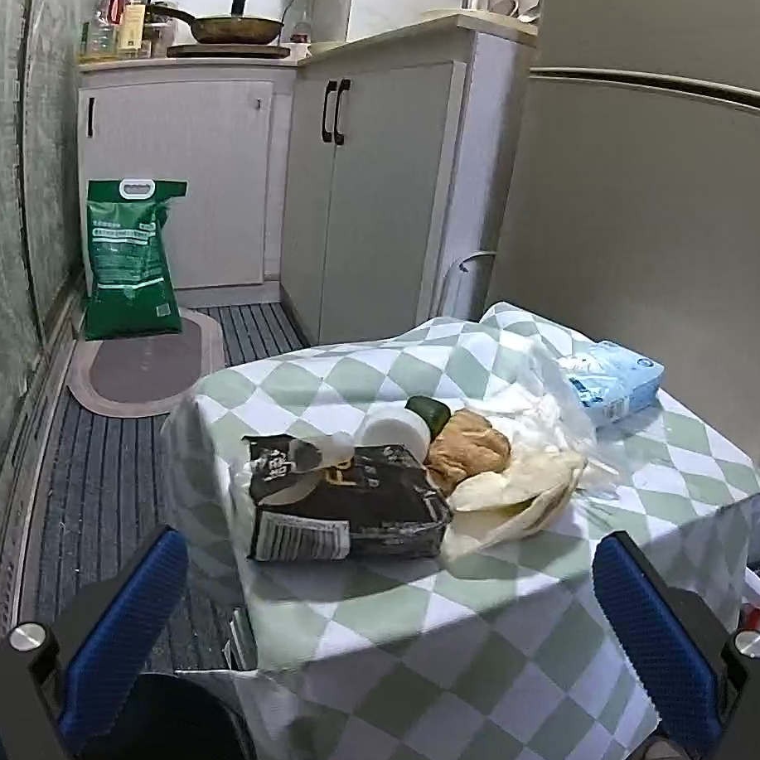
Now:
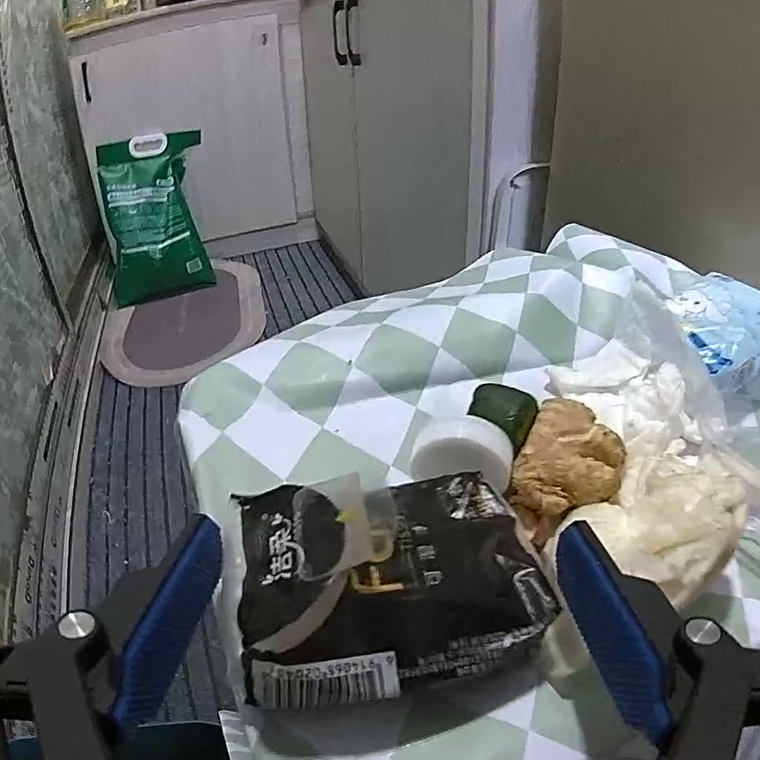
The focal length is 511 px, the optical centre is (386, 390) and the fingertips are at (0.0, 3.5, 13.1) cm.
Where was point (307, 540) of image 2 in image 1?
[297, 457]
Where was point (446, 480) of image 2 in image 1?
[382, 447]
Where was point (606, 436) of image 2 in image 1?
[496, 435]
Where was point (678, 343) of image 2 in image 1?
[561, 385]
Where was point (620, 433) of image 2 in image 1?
[508, 437]
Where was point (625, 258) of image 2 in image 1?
[536, 329]
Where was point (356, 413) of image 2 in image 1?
[324, 411]
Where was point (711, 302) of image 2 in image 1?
[595, 359]
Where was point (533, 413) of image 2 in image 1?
[446, 416]
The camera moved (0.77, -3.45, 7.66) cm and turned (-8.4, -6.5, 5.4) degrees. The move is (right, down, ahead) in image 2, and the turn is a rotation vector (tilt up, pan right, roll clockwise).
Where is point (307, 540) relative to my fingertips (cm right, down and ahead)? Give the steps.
Same point in image 1: (297, 457)
Lens distortion: small
With the camera's turn undone = (297, 457) rotated by (8.4, 6.5, -5.4) degrees = (359, 387)
Shift in y = 387 - 540 = -153 px
Pixels from centre = 387 - 390 = -3 px
Depth = (focal length * move down - pixels from centre * move ahead) / shift = (511 * (-3.45) - (-3) * 7.66) / (-153) = (-1762.95 - (-22.98)) / (-153) = -1739.97 / (-153) = 11.4 cm
Right of the camera: about -1.8 cm
Down from the camera: about 3.5 cm
From the fingertips = (right, down, depth) - fingertips = (-1.8, 3.5, 11.4) - (0.0, 3.5, 13.1) = (-1.8, 0.0, -1.7) cm
Between the fingers? yes
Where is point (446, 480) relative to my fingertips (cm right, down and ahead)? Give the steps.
Same point in image 1: (382, 447)
Lens distortion: small
With the camera's turn undone = (382, 447) rotated by (8.4, 6.5, -5.4) degrees = (442, 369)
Shift in y = 369 - 480 = -111 px
Pixels from centre = 369 - 390 = -21 px
Depth = (focal length * move down - pixels from centre * move ahead) / shift = (511 * (-3.45) - (-21) * 7.66) / (-111) = (-1762.95 - (-160.86)) / (-111) = -1602.09 / (-111) = 14.4 cm
Right of the camera = (x - centre x) * depth / focal length = (446 - 386) * 14.4 / 511 = 1.7 cm
Down from the camera = (y - centre y) * depth / focal length = (480 - 390) * 14.4 / 511 = 2.5 cm
From the fingertips = (right, down, depth) - fingertips = (1.7, 2.5, 14.4) - (0.0, 3.5, 13.1) = (1.7, -1.0, 1.3) cm
Between the fingers? no
